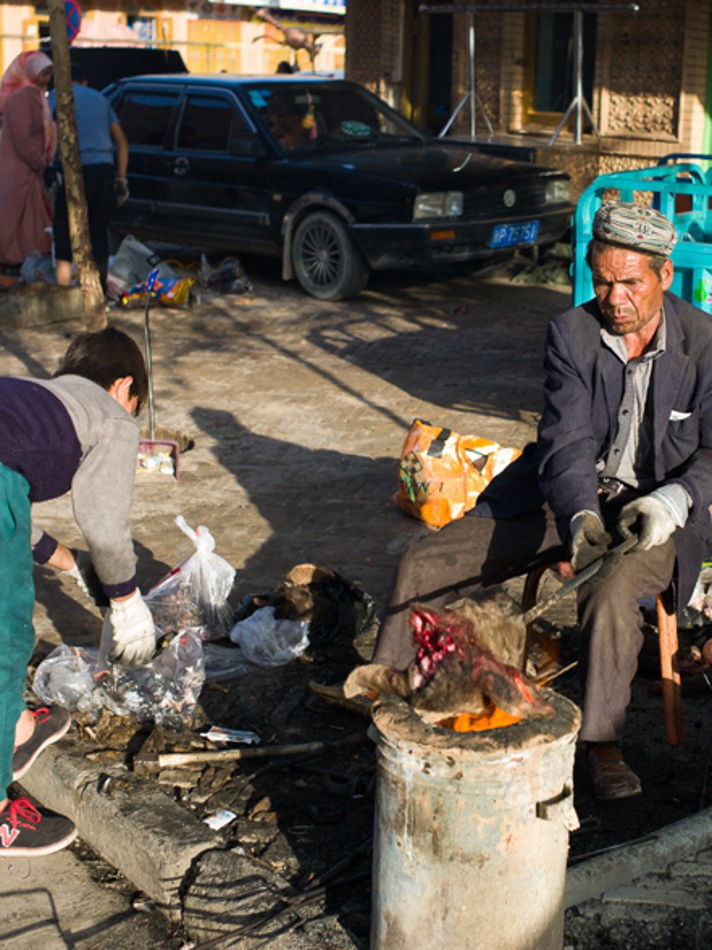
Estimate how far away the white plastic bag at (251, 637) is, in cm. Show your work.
Edge pixels: (204, 654), (308, 626)
True size: about 37.5 cm
Apparent size = sqrt((308 - 204)^2 + (654 - 626)^2) = 108 px
Focal length: about 1350 px
Distance = focal length * true size / apparent size = 1350 * 37.5 / 108 = 468.8 cm
